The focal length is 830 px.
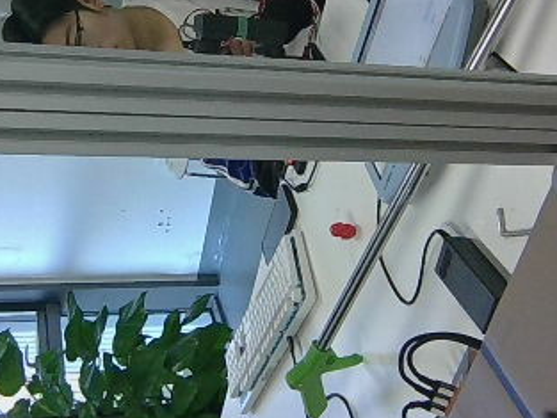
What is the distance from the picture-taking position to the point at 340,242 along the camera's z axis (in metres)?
1.206

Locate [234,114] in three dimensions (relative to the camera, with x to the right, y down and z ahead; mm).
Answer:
(-27, -58, 504)

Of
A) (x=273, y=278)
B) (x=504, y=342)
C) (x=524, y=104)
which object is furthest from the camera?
(x=273, y=278)

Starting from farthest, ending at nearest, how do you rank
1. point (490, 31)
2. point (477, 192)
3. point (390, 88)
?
point (477, 192) > point (490, 31) > point (390, 88)

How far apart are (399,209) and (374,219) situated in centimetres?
18.3

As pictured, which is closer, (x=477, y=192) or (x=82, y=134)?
(x=82, y=134)

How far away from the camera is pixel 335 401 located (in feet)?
4.042

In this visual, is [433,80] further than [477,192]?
No

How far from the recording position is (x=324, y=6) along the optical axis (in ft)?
4.145

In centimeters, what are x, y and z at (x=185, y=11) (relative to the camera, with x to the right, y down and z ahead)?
(-17.1, -36.6, 150.4)

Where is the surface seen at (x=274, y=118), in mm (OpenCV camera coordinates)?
(-2, -56, 513)

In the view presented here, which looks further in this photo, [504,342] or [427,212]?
[427,212]

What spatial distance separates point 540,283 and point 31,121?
41.8 cm

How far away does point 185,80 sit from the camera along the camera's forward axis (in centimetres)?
48.2

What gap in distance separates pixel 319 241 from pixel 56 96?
2.767 feet

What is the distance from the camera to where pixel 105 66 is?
18.36 inches

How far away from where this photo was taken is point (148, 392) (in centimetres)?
304.3

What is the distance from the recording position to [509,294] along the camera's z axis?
711 millimetres

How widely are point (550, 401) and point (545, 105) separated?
0.239 meters

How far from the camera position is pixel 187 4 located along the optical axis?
150.1 cm

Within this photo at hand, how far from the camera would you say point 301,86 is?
50.7 centimetres

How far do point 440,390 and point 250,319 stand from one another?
2.136 ft

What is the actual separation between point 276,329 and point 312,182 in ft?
0.836
